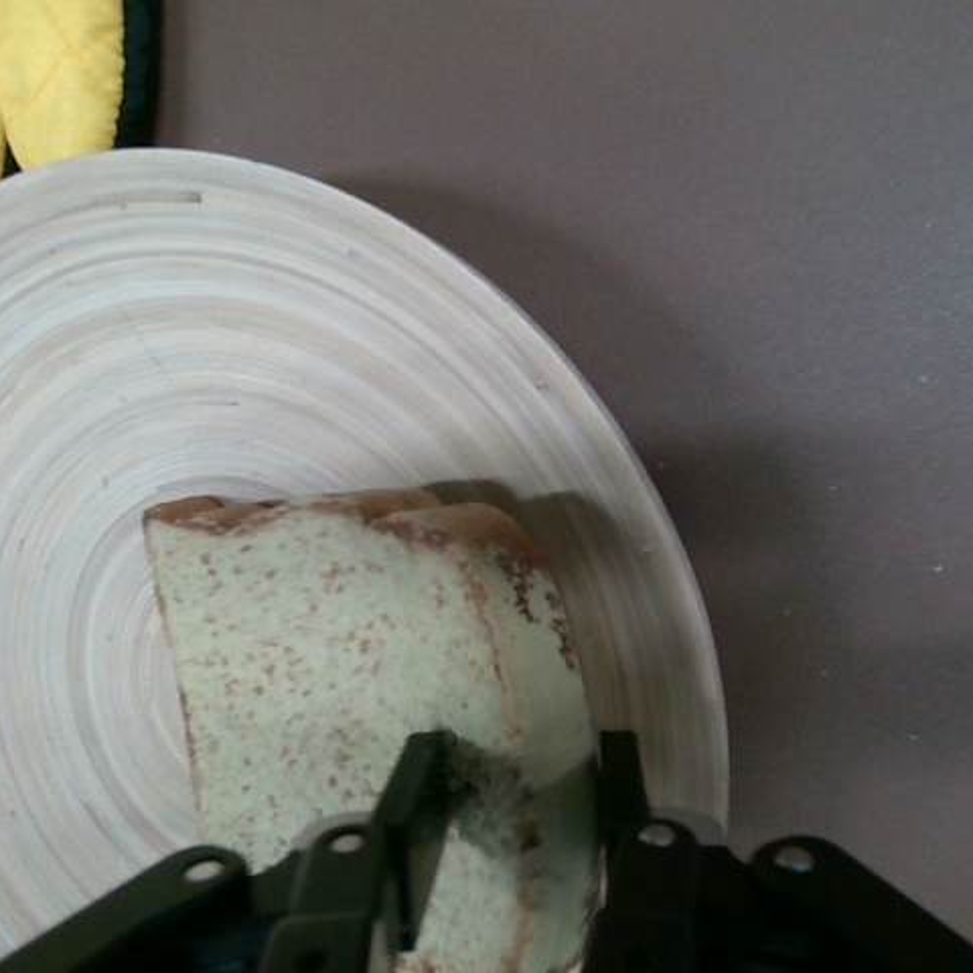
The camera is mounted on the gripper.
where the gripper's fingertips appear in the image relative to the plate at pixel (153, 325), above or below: below
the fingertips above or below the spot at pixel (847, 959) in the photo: above
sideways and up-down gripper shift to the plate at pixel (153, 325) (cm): 10.4 to the left, then 9.9 up
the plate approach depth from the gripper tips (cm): 6.5
